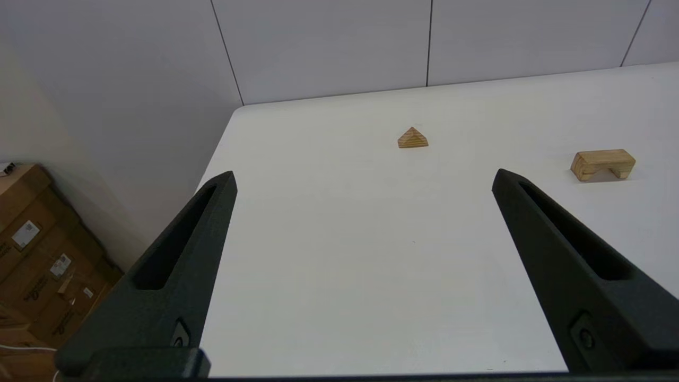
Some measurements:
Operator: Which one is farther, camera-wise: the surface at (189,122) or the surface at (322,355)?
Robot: the surface at (189,122)
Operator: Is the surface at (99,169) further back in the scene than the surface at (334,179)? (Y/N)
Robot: Y
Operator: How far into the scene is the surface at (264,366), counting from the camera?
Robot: 12.4 inches
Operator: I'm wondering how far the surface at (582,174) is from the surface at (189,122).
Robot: 29.4 inches
